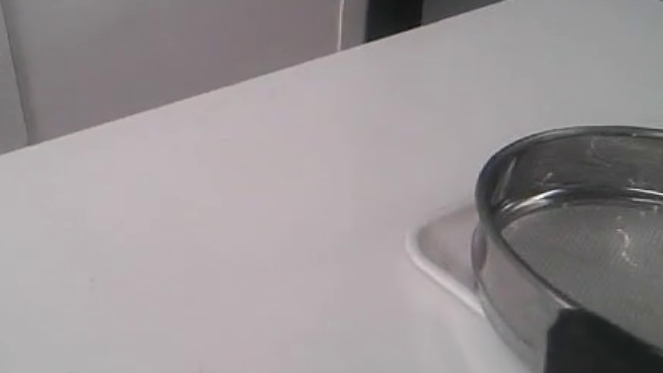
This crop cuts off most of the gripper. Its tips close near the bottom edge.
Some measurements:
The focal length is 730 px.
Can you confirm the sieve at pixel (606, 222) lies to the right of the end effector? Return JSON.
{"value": true}

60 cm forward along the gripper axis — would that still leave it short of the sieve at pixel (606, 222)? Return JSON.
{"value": false}

